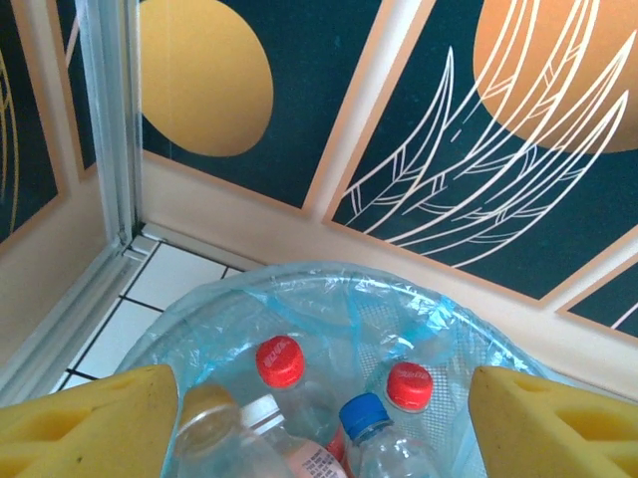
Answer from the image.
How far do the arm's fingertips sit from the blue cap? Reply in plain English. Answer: Distance from the claw tips to the blue cap is estimated at 18.3 cm.
